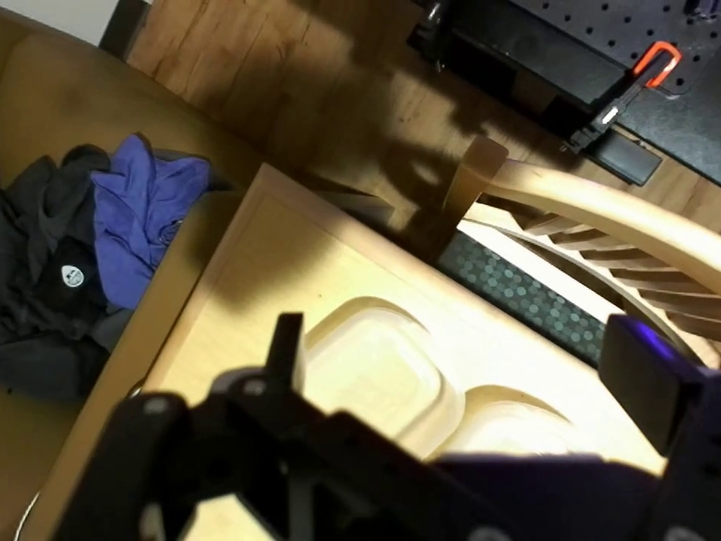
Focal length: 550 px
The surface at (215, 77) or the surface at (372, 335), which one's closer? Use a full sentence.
Depth-wise, of the surface at (372, 335) and the surface at (215, 77), the nearer is the surface at (372, 335).
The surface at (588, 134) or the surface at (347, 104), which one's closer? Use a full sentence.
Depth-wise, of the surface at (347, 104) and the surface at (588, 134), the nearer is the surface at (588, 134).
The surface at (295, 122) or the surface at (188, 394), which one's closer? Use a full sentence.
Depth-wise, of the surface at (188, 394) and the surface at (295, 122), the nearer is the surface at (188, 394).
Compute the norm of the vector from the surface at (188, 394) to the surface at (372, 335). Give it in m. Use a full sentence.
Going straight from the surface at (188, 394) to the surface at (372, 335) covers 0.25 m.
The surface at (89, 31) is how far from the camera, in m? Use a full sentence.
Judging by eye, the surface at (89, 31) is 1.33 m from the camera.
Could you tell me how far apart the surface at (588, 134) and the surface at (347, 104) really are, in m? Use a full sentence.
The distance of the surface at (588, 134) from the surface at (347, 104) is about 0.88 m.
